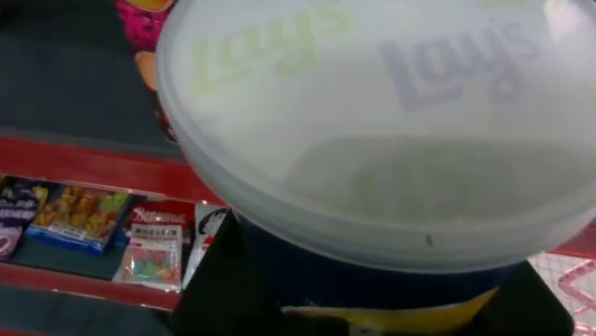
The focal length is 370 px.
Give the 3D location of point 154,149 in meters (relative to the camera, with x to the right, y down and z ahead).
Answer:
(-0.136, -0.017, 0.362)

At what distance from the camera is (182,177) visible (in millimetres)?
359

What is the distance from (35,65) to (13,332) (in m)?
0.90

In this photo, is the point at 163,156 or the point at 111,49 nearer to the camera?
the point at 163,156

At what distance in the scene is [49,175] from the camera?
378 millimetres

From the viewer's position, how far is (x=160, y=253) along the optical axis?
28.14 inches

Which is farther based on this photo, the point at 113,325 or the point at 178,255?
the point at 113,325

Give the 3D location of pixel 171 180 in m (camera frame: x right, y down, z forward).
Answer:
(-0.120, 0.013, 0.362)

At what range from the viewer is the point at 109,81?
0.43 meters

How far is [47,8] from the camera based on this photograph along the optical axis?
0.55 meters

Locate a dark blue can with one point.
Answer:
(412, 103)

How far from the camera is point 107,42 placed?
0.49 metres

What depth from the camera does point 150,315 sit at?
103.6 centimetres

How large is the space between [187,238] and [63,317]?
1.900ft

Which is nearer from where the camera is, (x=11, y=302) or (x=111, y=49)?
(x=111, y=49)

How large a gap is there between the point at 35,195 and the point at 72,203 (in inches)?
4.05

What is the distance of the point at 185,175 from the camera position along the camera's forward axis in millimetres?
357

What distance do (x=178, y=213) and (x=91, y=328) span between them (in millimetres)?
535
